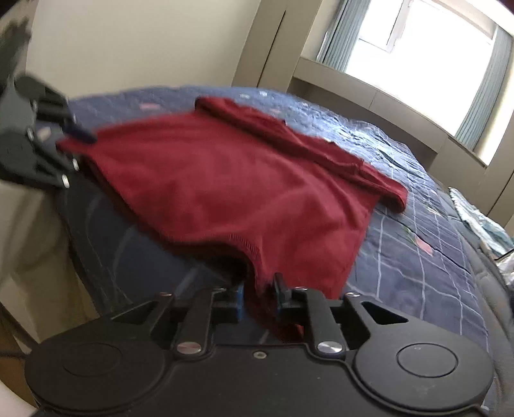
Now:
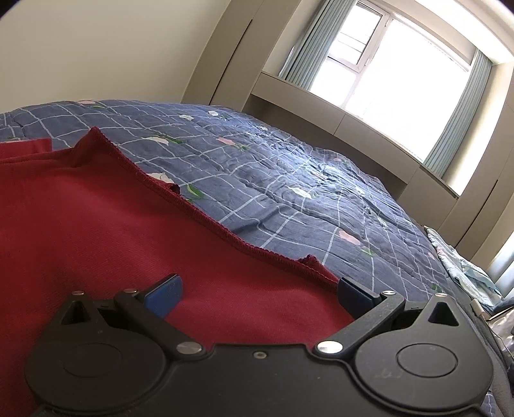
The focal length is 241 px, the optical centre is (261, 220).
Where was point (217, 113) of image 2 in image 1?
[266, 93]
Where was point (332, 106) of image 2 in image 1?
[366, 84]
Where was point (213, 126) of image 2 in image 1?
[264, 102]
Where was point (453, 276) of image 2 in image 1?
[463, 219]
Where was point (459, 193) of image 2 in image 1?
[487, 163]
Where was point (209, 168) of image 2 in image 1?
hidden
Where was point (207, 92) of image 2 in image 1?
[253, 76]
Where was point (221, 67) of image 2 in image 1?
[264, 54]
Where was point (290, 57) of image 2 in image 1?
[324, 41]
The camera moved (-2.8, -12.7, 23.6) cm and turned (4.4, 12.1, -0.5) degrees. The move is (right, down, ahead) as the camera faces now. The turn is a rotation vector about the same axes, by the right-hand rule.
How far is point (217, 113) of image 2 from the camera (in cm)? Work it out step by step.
In image 1: (266, 93)
Lens distortion: too large to triangulate
Estimated depth: about 84.1 cm
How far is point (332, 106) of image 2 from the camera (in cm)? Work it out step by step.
In image 1: (366, 84)
Lens distortion: too large to triangulate
Estimated depth: about 153.5 cm
